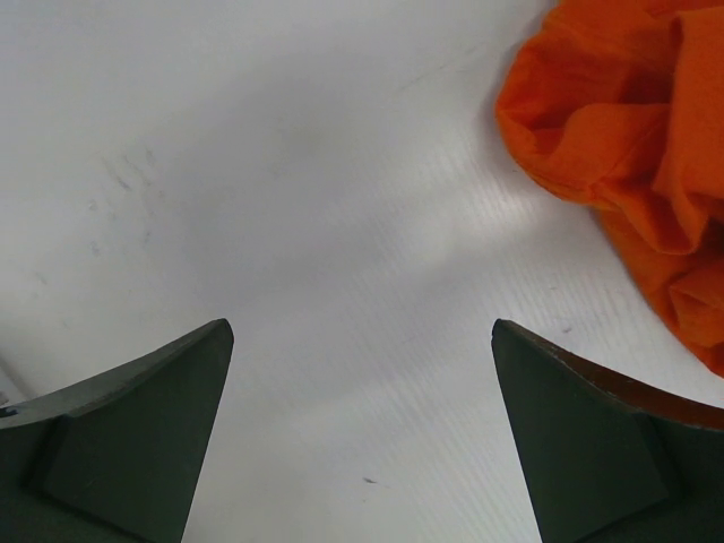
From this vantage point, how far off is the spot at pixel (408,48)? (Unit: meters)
about 0.195 metres
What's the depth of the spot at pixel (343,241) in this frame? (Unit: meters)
about 0.217 metres
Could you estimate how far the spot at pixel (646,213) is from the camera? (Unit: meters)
about 0.183 metres
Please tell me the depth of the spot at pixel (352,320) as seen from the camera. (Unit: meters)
about 0.226 metres
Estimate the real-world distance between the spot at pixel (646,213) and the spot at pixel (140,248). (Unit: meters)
about 0.235 metres
